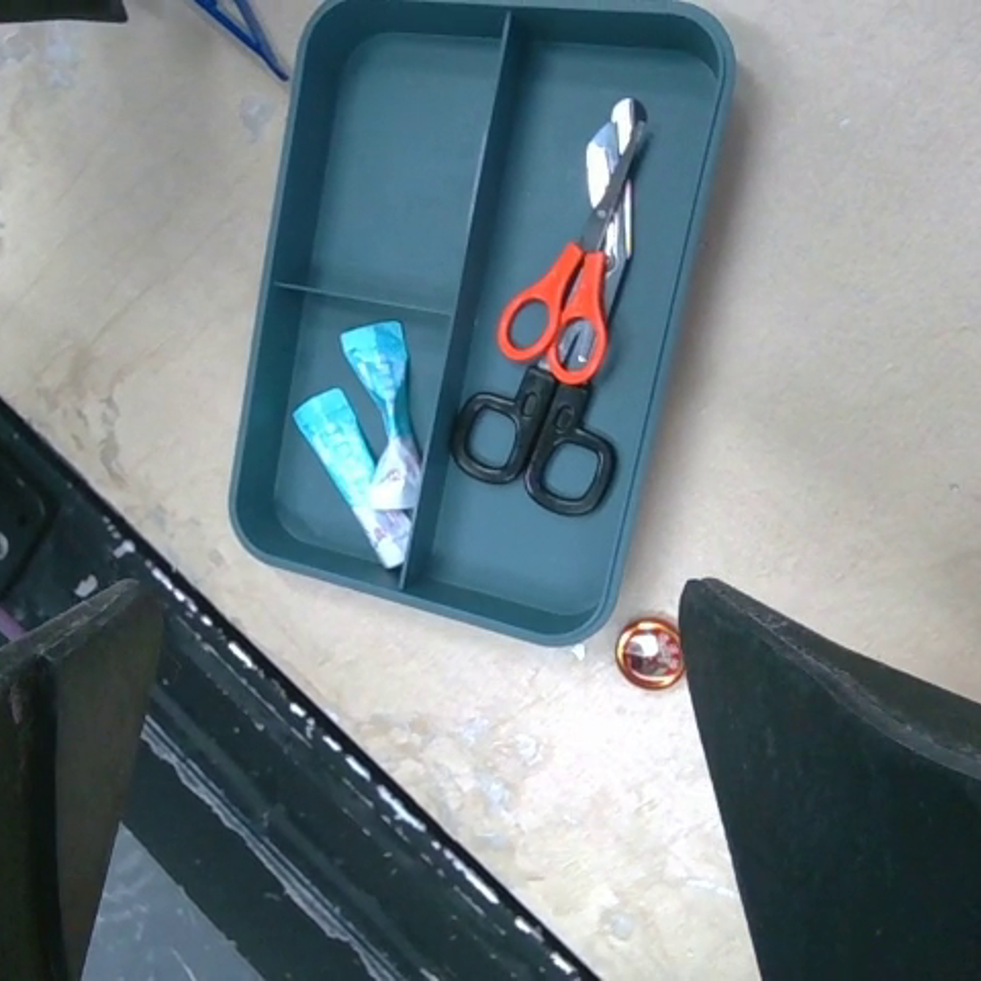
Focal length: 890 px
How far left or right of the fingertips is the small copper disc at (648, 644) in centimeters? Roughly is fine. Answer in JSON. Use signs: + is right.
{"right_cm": 8}
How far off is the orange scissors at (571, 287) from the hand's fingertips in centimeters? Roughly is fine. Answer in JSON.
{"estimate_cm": 20}
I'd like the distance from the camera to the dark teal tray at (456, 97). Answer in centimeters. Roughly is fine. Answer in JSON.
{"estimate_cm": 33}
